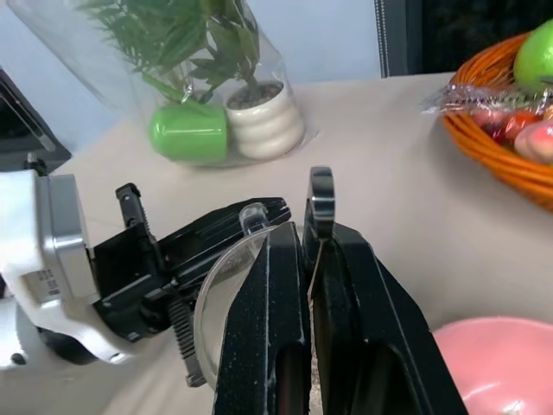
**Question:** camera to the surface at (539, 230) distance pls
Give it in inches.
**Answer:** 10.4in

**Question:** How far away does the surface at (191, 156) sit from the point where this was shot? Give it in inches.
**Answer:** 16.3in

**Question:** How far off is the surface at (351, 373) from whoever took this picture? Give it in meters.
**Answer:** 0.062m

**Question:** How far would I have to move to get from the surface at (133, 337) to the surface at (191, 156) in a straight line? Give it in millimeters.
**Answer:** 276mm

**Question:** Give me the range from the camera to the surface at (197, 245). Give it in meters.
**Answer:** 0.168m

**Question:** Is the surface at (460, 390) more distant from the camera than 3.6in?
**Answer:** Yep

